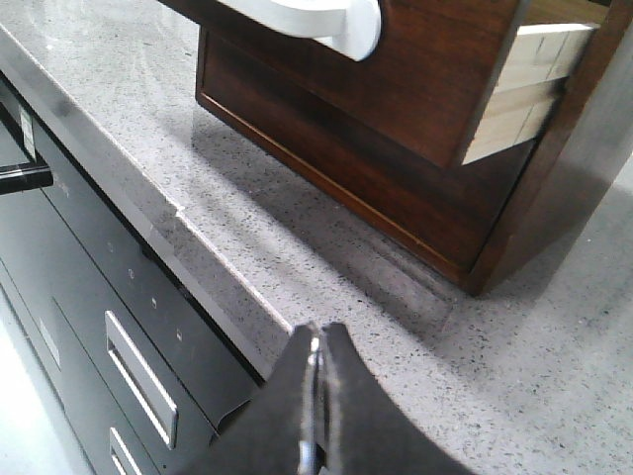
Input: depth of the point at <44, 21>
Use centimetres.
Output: It's about 60.3 cm away.
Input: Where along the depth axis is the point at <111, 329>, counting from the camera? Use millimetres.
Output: Close to 579 mm.
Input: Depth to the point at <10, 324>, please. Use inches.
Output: 47.5 in or so.
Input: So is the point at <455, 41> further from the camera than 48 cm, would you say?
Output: No
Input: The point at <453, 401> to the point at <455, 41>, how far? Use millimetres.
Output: 179 mm or so.
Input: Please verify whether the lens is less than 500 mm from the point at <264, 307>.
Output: Yes
